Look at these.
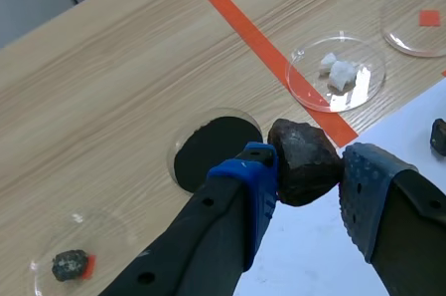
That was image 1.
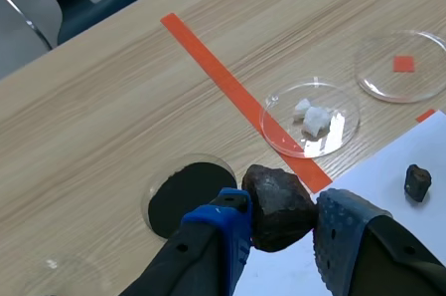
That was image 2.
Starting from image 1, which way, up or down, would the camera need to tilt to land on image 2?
Up.

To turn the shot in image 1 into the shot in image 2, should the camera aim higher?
Yes.

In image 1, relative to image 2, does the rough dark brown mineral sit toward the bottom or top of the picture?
Top.

